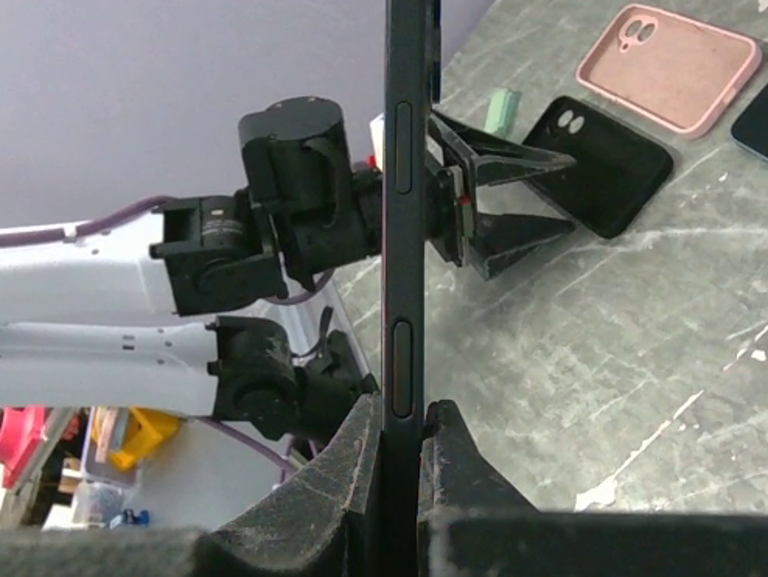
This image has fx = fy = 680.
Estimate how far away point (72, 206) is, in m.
0.726
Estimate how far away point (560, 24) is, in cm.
62.9
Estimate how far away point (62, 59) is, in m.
0.642
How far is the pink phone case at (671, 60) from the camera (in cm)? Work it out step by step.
Physical size ~ 8.0 cm
Opposite edges: (645, 114), (691, 19)
Apparent size = sqrt((691 - 645)**2 + (114 - 19)**2) = 106 px
Distance from the camera = focal length * physical size / apparent size = 680 * 8.0 / 106 = 51.3 cm
